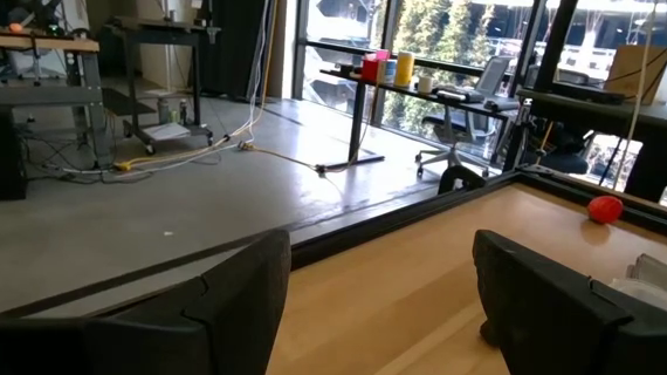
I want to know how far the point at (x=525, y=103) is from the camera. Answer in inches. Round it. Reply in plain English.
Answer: The point at (x=525, y=103) lies at roughly 47 in from the camera.
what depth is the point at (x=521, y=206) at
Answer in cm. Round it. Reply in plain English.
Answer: Relative to the camera, the point at (x=521, y=206) sits at a depth of 66 cm.
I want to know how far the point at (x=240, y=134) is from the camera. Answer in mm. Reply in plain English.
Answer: The camera is separated from the point at (x=240, y=134) by 3497 mm.
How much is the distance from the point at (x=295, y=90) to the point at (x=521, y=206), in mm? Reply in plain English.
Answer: A string stretched from the point at (x=295, y=90) to the point at (x=521, y=206) would measure 4426 mm.
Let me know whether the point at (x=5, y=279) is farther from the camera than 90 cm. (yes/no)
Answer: yes
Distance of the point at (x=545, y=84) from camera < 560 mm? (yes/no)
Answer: no
